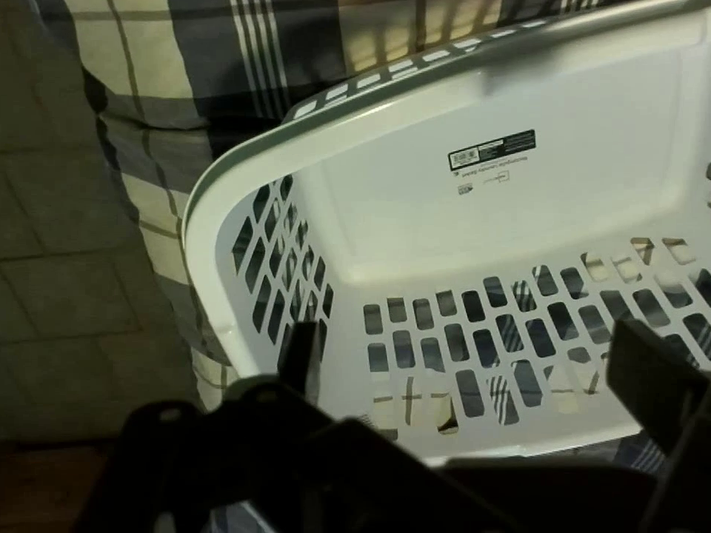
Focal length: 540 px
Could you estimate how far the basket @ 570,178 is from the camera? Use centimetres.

66.2 centimetres

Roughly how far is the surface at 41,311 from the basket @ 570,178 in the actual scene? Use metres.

1.538 metres

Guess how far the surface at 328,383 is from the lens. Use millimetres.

630 millimetres

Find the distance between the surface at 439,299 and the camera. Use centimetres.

71.7 centimetres

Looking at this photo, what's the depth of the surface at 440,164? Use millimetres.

635 millimetres

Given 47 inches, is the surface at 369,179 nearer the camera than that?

Yes

